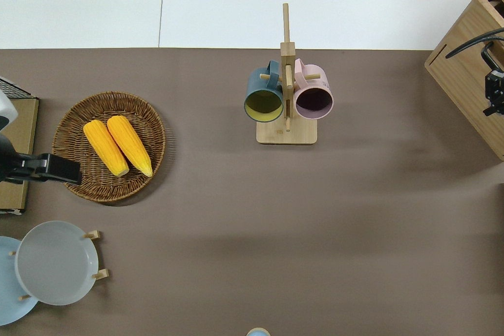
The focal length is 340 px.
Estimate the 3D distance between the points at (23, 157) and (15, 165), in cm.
1.5
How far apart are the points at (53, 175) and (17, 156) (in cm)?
4.4
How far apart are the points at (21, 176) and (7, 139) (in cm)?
5.3
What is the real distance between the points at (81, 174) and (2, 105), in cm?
18.4
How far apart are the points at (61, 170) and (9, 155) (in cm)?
5.8
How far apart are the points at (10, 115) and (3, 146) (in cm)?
6.8
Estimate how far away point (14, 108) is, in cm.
36.2
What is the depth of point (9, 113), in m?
0.355
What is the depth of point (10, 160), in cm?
40.9
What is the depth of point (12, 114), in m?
0.359
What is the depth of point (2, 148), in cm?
39.9
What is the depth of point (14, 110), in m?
0.359
